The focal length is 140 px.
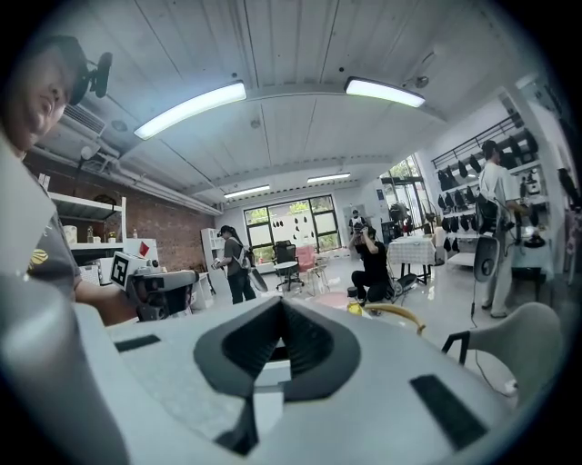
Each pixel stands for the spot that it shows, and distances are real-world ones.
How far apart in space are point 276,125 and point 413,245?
2.979 metres

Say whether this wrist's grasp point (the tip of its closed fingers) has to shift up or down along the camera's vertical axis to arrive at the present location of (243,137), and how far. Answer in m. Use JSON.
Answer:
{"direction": "up", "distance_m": 1.676}

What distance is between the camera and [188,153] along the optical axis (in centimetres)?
201.3

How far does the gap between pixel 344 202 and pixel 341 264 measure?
230.4 cm

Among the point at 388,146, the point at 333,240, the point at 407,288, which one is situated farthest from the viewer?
the point at 333,240

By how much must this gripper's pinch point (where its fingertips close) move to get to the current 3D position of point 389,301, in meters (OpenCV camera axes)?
(1.709, 1.091, 1.706)

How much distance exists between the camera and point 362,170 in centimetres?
407.4

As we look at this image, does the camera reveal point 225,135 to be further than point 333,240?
No

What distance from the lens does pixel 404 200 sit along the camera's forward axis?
513.7cm

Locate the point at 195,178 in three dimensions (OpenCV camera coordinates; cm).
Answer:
(-222.0, -130.3, 288.1)

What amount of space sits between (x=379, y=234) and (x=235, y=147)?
5672 mm

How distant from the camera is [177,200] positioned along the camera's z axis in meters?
2.835

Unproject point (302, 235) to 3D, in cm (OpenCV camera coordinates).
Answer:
(56.2, 13.8, 477.1)

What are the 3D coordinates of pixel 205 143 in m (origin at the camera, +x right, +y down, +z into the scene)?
(-1.384, -1.503, 1.918)

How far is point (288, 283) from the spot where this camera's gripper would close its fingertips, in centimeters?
339.4

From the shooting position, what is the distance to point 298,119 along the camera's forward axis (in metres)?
1.844

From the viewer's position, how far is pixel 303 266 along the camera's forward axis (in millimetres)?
3664

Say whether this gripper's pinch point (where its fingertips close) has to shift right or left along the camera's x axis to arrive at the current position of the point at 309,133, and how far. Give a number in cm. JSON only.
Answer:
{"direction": "right", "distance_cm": 44.0}

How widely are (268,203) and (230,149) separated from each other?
2.614 m

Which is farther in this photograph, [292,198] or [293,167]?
[292,198]

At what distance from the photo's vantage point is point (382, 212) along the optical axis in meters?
4.950

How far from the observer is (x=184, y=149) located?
185.7cm

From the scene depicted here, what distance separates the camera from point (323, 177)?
3536 mm

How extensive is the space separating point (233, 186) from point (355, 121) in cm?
345.1

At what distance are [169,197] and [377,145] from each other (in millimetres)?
5105

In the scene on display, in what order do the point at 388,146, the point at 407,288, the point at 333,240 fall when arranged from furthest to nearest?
the point at 333,240 → the point at 388,146 → the point at 407,288

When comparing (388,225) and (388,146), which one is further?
(388,225)
